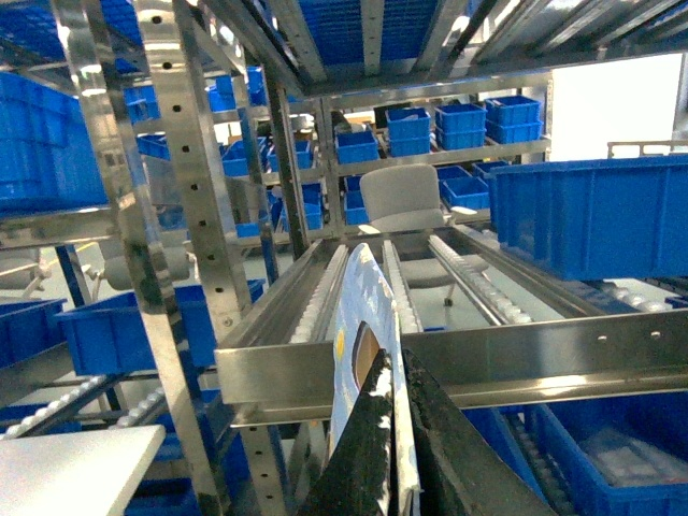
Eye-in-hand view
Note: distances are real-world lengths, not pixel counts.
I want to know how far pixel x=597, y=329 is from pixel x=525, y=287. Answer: My estimate is 28.2 centimeters.
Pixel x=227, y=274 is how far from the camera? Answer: Around 61.2 centimeters.
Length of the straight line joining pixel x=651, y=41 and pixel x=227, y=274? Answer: My estimate is 128.8 centimeters.
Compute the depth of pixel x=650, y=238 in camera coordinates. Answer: Depth: 62.7 centimeters.
